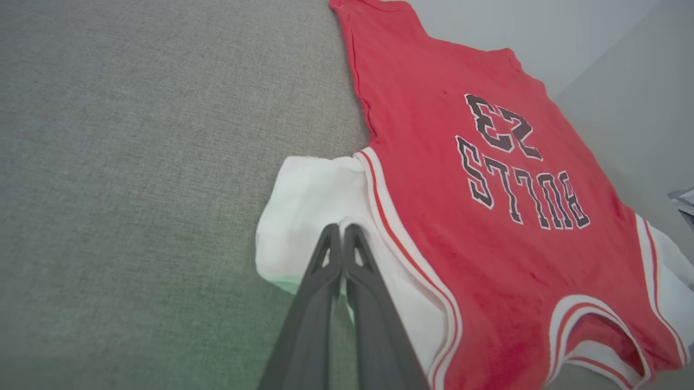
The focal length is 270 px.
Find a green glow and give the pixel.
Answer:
[281, 281]

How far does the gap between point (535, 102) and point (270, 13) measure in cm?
34.3

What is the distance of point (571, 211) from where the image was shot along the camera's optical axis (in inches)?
9.83

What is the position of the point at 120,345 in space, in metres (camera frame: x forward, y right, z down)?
(0.108, -0.096, 0.058)

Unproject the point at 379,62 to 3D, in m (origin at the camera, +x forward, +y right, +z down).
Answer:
(0.250, 0.031, -0.138)

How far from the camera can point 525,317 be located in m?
0.161

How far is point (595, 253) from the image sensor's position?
0.234m

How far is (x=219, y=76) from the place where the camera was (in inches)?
7.09

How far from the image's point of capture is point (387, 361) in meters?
0.056

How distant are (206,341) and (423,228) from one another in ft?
0.434

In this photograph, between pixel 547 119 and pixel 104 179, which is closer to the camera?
pixel 104 179

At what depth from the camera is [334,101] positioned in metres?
0.206

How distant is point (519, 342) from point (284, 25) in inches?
12.06

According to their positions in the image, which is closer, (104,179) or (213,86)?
(104,179)

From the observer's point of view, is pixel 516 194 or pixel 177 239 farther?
pixel 516 194

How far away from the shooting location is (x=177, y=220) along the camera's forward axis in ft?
0.434

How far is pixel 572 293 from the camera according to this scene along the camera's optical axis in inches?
7.50

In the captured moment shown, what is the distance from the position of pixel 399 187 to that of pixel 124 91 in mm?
178
